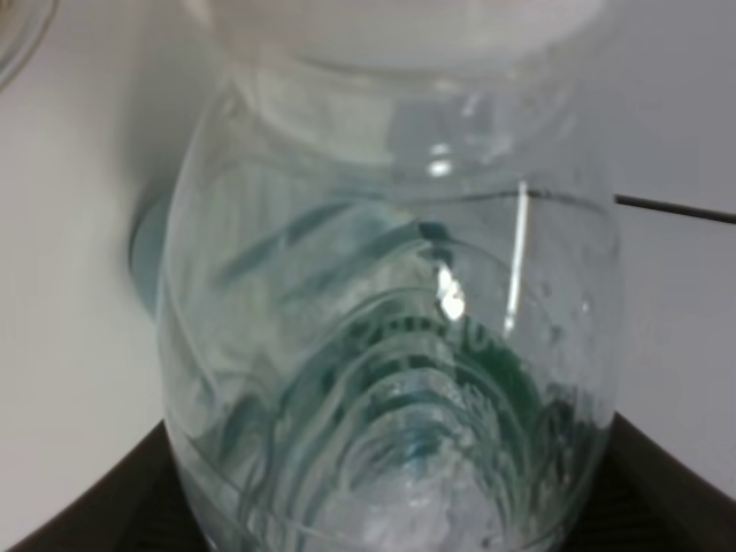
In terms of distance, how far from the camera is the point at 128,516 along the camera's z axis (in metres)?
0.093

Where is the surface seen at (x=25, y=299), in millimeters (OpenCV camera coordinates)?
(-107, 7, 220)

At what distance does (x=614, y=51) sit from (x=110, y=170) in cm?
22.1

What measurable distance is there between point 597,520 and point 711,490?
0.033m

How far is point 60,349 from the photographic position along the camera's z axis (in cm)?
22.7

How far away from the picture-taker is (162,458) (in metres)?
0.106

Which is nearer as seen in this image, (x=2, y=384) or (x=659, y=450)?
(x=659, y=450)

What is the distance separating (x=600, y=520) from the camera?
0.115 m

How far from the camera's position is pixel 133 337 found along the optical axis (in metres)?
0.250

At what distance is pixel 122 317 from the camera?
0.806 feet

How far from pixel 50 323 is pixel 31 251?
0.024 meters

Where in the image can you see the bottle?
(391,345)

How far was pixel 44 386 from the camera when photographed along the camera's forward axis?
0.223m

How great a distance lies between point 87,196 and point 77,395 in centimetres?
6.6

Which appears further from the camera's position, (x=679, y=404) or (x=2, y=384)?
(x=679, y=404)

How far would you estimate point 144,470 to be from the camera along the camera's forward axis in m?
0.099

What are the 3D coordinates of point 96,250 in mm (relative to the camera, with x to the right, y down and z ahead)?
(-93, -9, 238)

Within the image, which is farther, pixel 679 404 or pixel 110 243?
pixel 679 404
